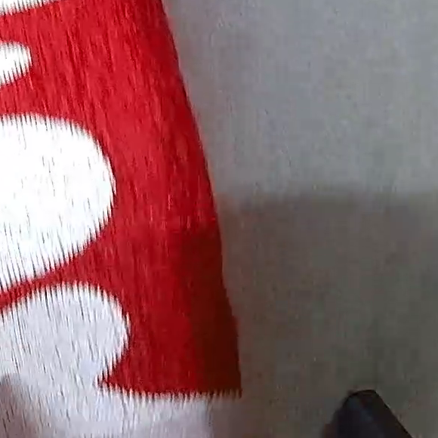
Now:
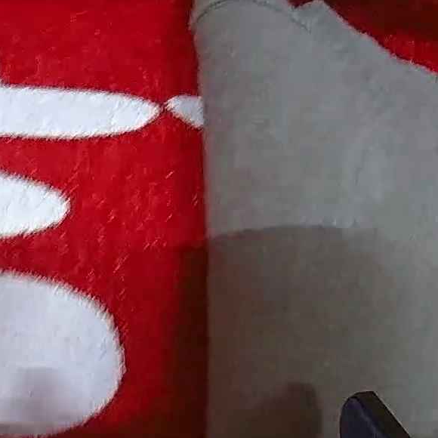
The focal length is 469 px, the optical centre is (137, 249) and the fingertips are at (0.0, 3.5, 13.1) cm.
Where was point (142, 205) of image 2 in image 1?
[104, 36]
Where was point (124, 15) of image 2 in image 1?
out of view
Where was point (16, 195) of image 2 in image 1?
out of view
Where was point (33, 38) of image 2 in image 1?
out of view
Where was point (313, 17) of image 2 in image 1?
out of view
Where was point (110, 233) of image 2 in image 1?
[76, 63]
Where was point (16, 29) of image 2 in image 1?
out of view
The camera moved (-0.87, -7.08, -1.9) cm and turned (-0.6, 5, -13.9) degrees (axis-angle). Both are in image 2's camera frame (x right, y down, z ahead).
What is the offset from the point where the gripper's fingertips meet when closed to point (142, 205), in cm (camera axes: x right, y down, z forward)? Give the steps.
Same point in image 1: (104, 36)
Lens distortion: too large to triangulate
Depth by eye ≈ 18.5 cm
Right of the camera = (x - centre x) × depth / focal length = (142 - 137) × 18.5 / 469 = 0.2 cm
Down from the camera = (y - centre y) × depth / focal length = (205 - 249) × 18.5 / 469 = -1.7 cm
From the fingertips = (right, down, depth) - fingertips = (0.2, -1.7, 18.5) - (0.0, 3.5, 13.1) = (0.2, -5.2, 5.4) cm
Between the fingers? no
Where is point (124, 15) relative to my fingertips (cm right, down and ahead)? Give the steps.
Same point in image 1: out of view, so can't triangulate
Depth by eye ≈ 20.8 cm
Right of the camera ≈ -0.6 cm
Down from the camera ≈ -11.4 cm
From the fingertips = (right, down, depth) - fingertips = (-0.6, -11.4, 20.8) - (0.0, 3.5, 13.1) = (-0.6, -14.9, 7.7) cm
Between the fingers? no
